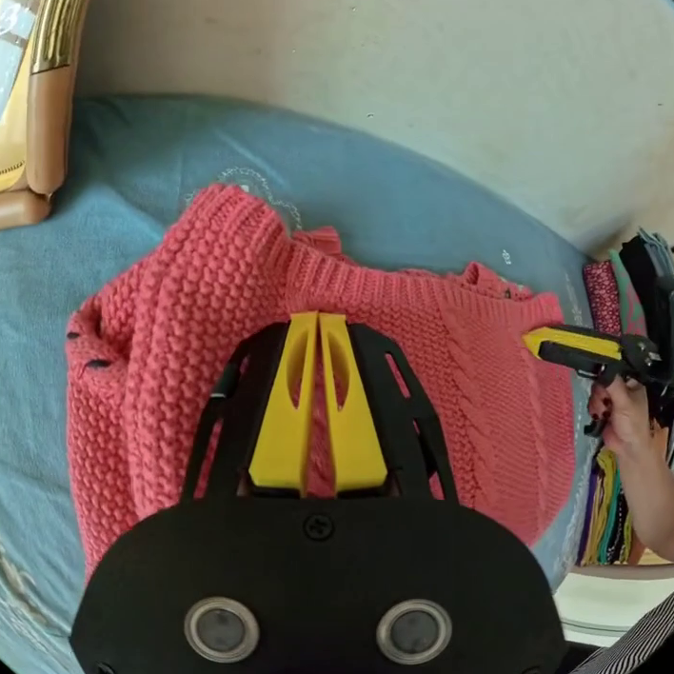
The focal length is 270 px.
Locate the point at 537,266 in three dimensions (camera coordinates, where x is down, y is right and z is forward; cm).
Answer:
(-14.6, 43.4, 47.1)

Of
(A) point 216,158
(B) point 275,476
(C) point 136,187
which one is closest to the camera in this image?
(B) point 275,476

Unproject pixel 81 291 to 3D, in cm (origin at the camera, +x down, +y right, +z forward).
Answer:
(-3.2, -19.1, 13.9)

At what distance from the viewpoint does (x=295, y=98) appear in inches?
9.62

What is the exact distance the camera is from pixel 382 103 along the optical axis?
0.869 ft

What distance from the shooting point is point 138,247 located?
163 millimetres

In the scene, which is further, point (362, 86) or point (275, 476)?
point (362, 86)

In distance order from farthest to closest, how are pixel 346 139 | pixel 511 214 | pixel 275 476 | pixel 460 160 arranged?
1. pixel 511 214
2. pixel 460 160
3. pixel 346 139
4. pixel 275 476

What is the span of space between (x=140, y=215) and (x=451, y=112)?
1.341 ft

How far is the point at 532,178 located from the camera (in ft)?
1.339

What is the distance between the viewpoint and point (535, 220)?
54.9 centimetres

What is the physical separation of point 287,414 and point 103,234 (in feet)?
0.690

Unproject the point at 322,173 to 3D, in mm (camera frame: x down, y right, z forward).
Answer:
(-175, -14, 254)

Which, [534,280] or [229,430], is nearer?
[229,430]

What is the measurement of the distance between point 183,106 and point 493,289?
0.445 meters

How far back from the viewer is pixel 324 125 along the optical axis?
274 millimetres

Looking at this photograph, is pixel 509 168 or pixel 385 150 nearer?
pixel 385 150

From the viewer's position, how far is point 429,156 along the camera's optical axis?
1.188 ft

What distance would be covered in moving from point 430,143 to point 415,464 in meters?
0.448

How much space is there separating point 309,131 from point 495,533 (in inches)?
14.49

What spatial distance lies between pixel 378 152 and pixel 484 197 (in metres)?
0.244

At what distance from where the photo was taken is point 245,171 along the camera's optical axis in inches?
8.44

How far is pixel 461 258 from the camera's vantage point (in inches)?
12.87
